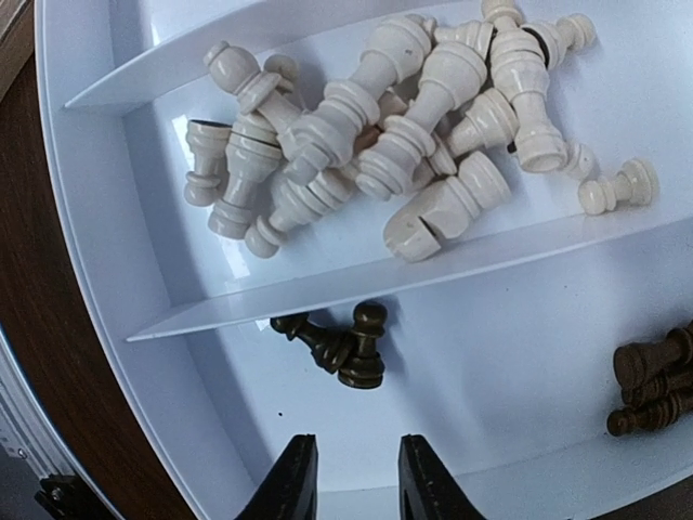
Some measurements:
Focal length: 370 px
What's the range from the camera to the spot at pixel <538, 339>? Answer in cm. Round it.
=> From the lens, the spot at pixel <538, 339> is about 12 cm away.
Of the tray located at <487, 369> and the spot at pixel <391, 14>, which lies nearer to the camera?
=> Looking at the tray located at <487, 369> and the spot at pixel <391, 14>, the camera sits closer to the spot at pixel <391, 14>.
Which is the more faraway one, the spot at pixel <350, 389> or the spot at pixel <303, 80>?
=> Between the spot at pixel <350, 389> and the spot at pixel <303, 80>, the greater distance from the camera belongs to the spot at pixel <350, 389>.
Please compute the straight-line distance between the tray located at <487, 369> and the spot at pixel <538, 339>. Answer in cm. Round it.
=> As the crow flies, the tray located at <487, 369> to the spot at pixel <538, 339> is 2 cm.
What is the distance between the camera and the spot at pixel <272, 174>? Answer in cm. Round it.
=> The camera sees the spot at pixel <272, 174> at a depth of 11 cm.
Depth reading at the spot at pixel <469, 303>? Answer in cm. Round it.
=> In camera coordinates, the spot at pixel <469, 303> has a depth of 12 cm.
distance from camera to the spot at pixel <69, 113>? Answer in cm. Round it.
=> In this image, the depth of the spot at pixel <69, 113> is roughly 9 cm.
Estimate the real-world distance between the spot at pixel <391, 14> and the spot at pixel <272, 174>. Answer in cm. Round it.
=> The distance of the spot at pixel <391, 14> from the spot at pixel <272, 174> is about 6 cm.
